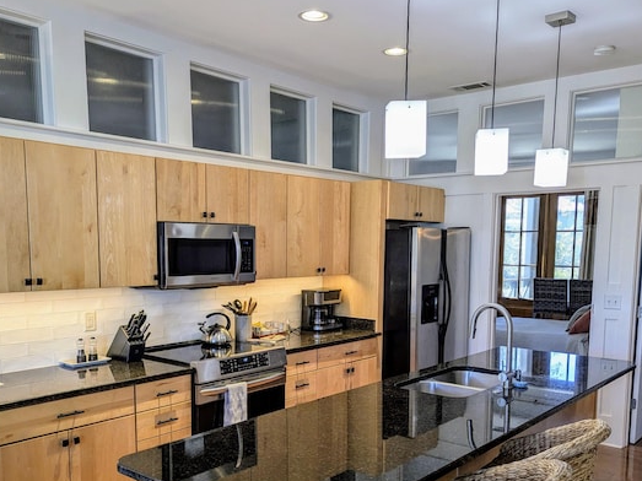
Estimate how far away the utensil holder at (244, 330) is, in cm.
445.3
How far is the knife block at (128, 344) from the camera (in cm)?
374.6
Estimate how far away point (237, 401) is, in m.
3.736
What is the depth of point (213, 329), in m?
4.195
